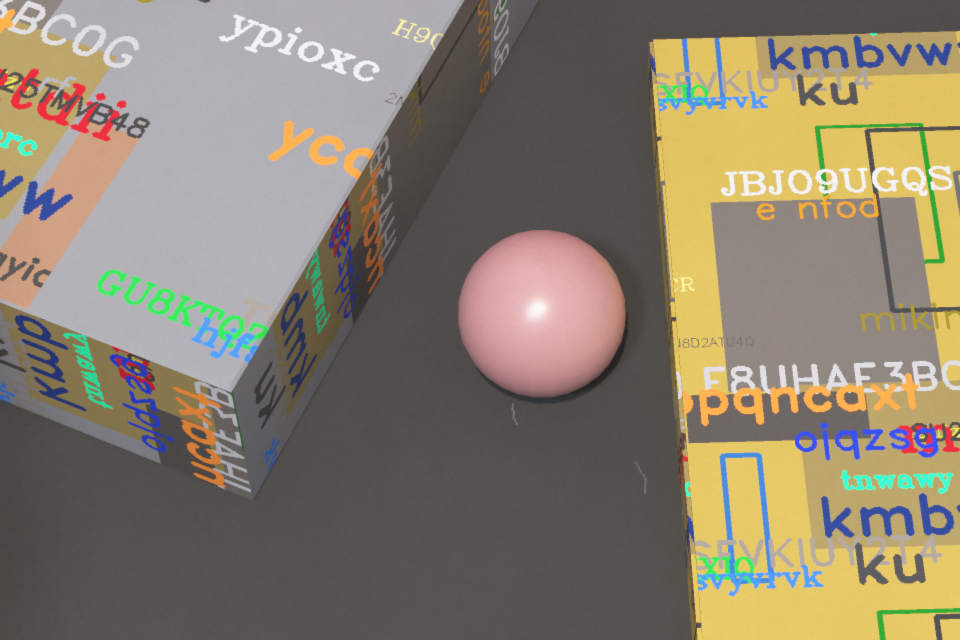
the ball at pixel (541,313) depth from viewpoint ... 0.538 m
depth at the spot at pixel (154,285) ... 0.527 m
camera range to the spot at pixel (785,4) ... 0.635 m
